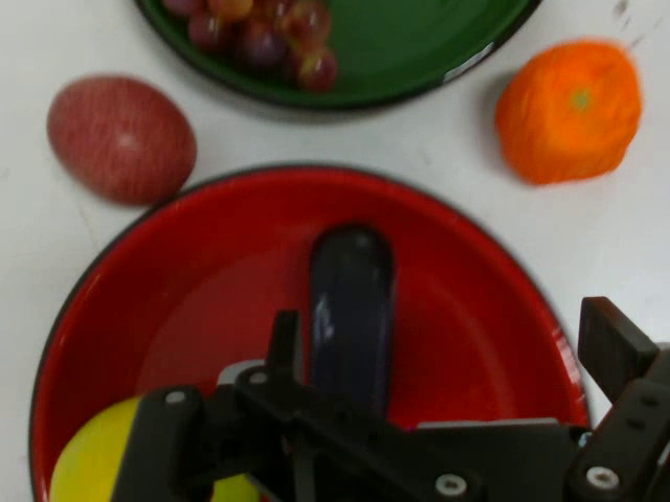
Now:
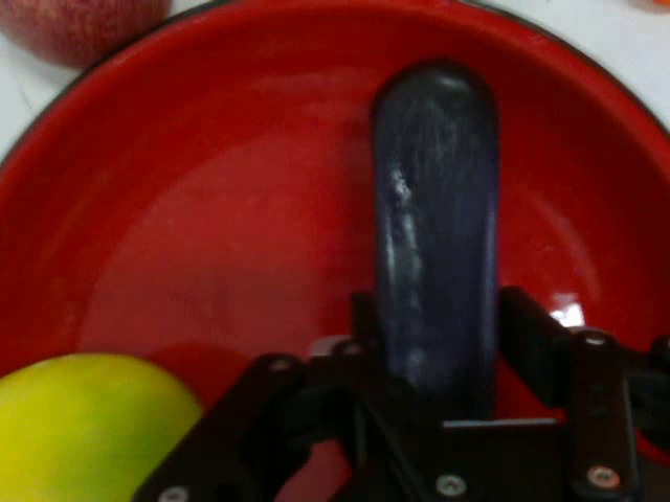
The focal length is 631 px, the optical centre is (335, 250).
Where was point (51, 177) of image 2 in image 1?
[106, 287]
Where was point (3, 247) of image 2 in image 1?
[71, 334]
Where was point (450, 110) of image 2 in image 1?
[372, 272]
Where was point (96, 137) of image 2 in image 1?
[138, 260]
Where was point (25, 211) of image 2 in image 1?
[87, 310]
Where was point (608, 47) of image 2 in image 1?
[489, 218]
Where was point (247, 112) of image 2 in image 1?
[242, 242]
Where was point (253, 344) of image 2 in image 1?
hidden
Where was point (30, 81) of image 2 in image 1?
[90, 208]
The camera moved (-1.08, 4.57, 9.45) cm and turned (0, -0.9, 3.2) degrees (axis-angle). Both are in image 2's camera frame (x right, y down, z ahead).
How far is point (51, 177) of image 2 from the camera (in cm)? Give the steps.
Match in image 1: (106, 287)
Lens distortion: small
Corrected for the turn = (106, 287) rotated by (0, 0.9, -3.2) degrees = (120, 299)
Parallax in y = 299 − 177 = 122 px
Pixels from centre = 299 − 250 = 49 px
Depth = (focal length × move down − pixels from centre × move ahead) / parallax = (631 × 4.57 − 49 × 9.45) / 122 = (2883.67 − 463.05) / 122 = 2420.62 / 122 = 19.8 cm
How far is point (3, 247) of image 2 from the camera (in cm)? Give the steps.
Match in image 1: (71, 334)
Lens distortion: small
Corrected for the turn = (71, 334) rotated by (0, 0.9, -3.2) degrees = (88, 348)
Parallax in y = 348 − 247 = 101 px
Pixels from centre = 348 − 250 = 98 px
Depth = (focal length × move down − pixels from centre × move ahead) / parallax = (631 × 4.57 − 98 × 9.45) / 101 = (2883.67 − 926.1) / 101 = 1957.57 / 101 = 19.4 cm
